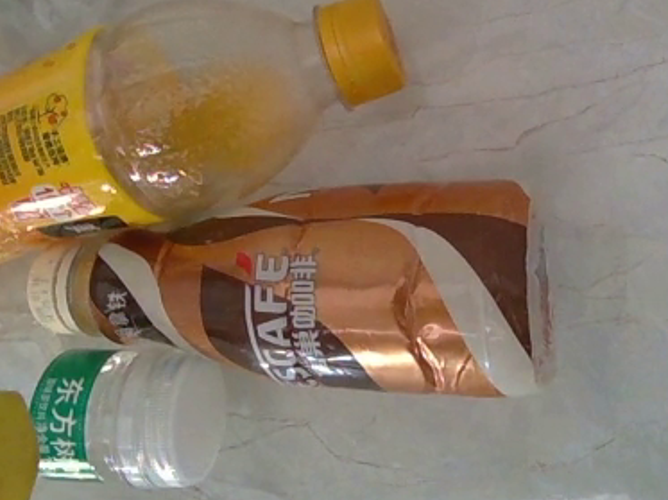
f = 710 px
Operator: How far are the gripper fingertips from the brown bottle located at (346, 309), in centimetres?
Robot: about 8.4 centimeters
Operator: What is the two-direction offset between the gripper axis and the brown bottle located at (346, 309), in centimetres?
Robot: 0.8 centimeters to the left / 3.9 centimeters down
